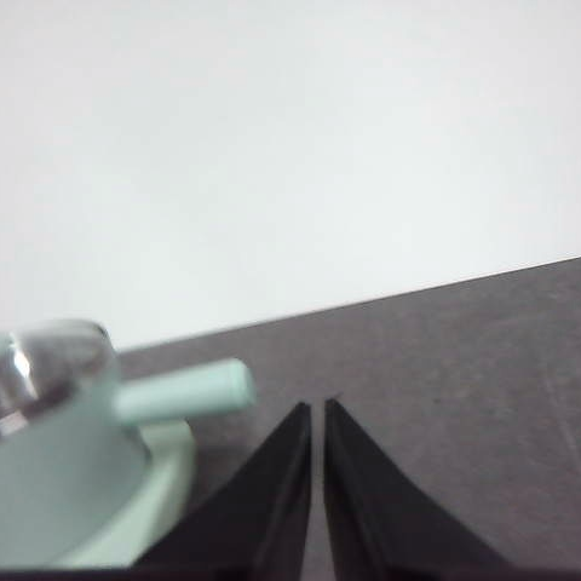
* **gripper advance to level with the steamer @ (21, 454):** 130 mm.
* **Gripper-view vertical move to the steamer @ (21, 454):** Down.
* **lateral gap to the steamer @ (21, 454):** 153 mm to the left.
